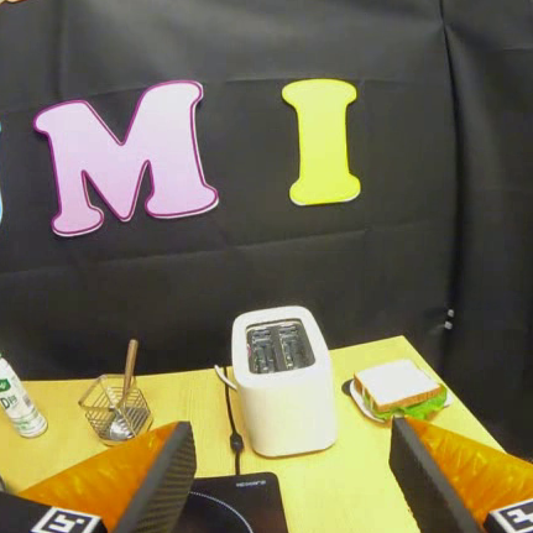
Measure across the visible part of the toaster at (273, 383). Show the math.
True size ≈ 12.0 cm
Opposite edges: (236, 389), (333, 374)
Size in pixels = sqrt((333 - 236)^2 + (389 - 374)^2) = 98 px
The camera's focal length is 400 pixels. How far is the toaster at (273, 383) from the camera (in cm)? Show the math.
Distance = focal length * true size / size in pixels = 400 * 12.0 / 98 = 49.0 cm
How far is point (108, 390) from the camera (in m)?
0.591
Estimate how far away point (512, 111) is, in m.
0.807
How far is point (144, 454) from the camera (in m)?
0.110
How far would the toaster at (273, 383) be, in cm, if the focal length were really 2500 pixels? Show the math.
Distance = focal length * true size / size in pixels = 2500 * 12.0 / 98 = 306.1 cm
